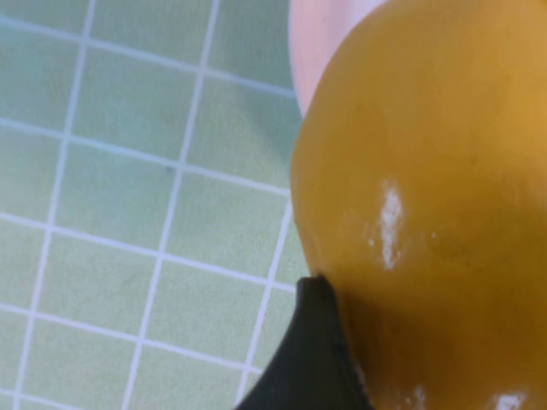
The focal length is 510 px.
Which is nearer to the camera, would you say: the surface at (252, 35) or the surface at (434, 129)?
the surface at (434, 129)
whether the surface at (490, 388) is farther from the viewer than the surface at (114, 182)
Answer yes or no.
no
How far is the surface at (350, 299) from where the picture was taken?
10.0 cm
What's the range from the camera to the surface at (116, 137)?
21.7 cm
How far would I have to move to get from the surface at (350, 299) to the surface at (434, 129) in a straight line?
3.6 cm
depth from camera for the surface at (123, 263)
22.4 cm
